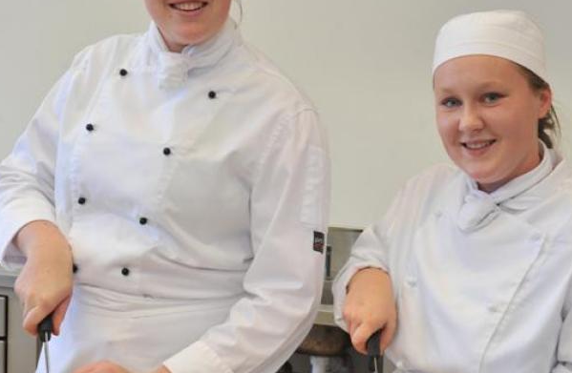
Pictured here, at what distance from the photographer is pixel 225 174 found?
139 cm

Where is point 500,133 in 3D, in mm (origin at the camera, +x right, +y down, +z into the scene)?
(284, -71, 1241)

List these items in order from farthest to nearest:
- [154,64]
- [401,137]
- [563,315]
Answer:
[401,137] > [154,64] > [563,315]

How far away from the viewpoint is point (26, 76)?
3.09 meters

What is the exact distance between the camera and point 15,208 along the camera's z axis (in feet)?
4.89

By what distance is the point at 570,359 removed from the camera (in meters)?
1.19

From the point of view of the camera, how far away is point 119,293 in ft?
4.73

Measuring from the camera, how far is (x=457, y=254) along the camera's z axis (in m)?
1.34

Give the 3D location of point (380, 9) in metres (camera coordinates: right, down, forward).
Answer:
(0.26, -0.49, 2.64)

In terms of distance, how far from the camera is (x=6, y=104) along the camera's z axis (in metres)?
3.12

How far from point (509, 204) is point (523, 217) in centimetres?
3

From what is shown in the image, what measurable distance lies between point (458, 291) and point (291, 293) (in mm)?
240

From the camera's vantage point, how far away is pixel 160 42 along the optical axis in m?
1.48

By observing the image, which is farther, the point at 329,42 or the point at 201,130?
the point at 329,42

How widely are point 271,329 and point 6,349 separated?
133 centimetres

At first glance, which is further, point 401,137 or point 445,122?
point 401,137

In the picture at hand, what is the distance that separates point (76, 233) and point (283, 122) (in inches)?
14.3

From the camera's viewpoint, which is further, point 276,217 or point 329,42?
point 329,42

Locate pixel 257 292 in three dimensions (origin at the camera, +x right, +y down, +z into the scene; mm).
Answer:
(-41, 153, 1367)

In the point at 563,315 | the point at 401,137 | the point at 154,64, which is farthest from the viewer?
the point at 401,137

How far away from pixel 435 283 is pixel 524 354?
0.17 meters

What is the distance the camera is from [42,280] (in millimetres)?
1340

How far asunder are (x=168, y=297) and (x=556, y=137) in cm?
65
